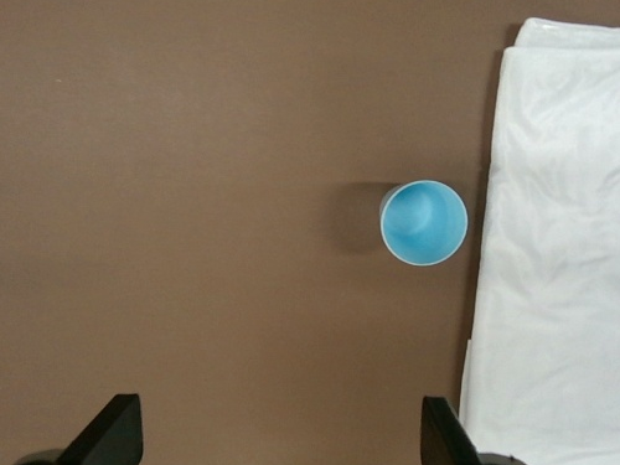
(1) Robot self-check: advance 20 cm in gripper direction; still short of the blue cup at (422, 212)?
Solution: Yes
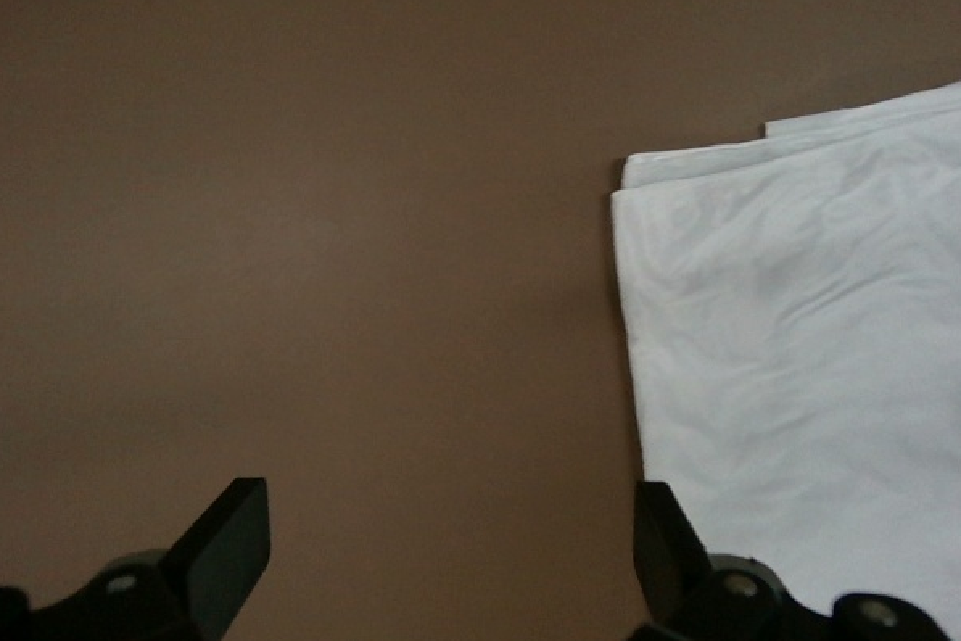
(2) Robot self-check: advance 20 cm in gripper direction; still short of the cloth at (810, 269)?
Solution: Yes
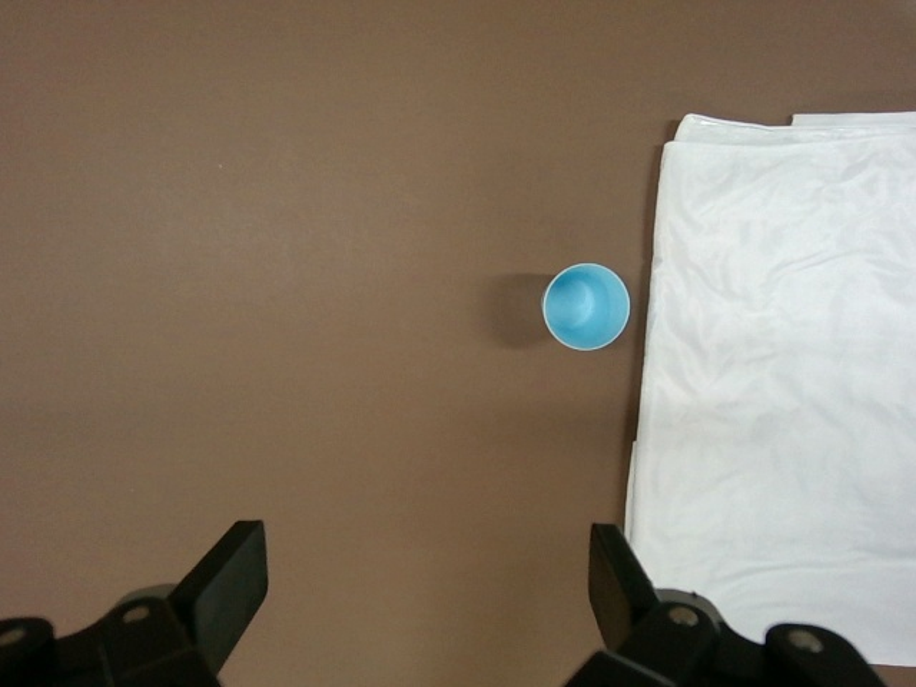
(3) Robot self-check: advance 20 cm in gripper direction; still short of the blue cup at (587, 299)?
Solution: Yes
